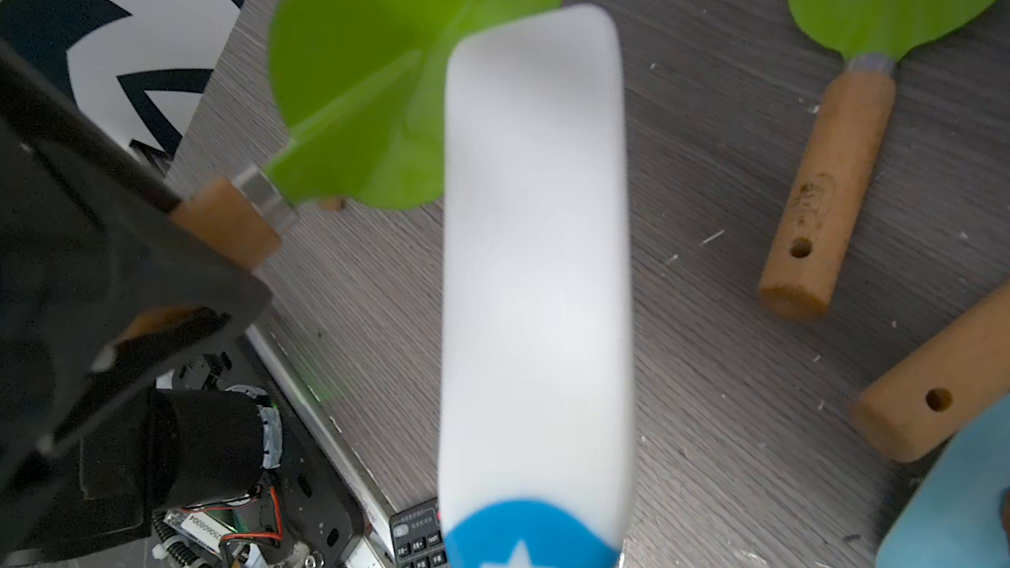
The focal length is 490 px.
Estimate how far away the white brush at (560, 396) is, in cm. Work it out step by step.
Physical size: about 3.3 cm
Edges: (441, 396), (632, 396)
Size in pixels = 632 - 441 = 191 px
Depth = focal length * physical size / size in pixels = 490 * 3.3 / 191 = 8.5 cm
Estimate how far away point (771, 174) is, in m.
0.196
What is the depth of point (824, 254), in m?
0.157
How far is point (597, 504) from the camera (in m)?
0.079
